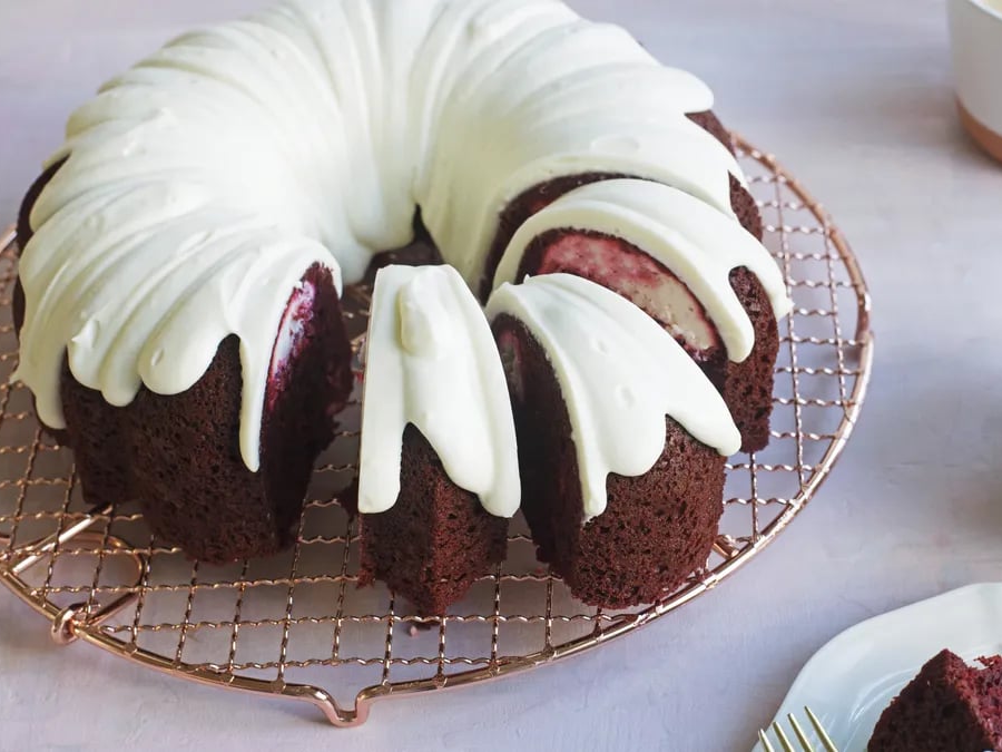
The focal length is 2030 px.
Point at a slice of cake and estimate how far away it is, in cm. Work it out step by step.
Position in the image: (433, 440)
Opposite edges: (428, 266), (438, 612)
Size in pixels = sqrt((438 - 428)^2 + (612 - 266)^2) = 346 px
True size ≈ 9.3 cm
Depth = focal length * true size / size in pixels = 2030 * 9.3 / 346 = 54.6 cm
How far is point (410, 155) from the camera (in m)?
0.649
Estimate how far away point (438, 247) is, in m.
0.667
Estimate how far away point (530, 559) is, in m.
0.604
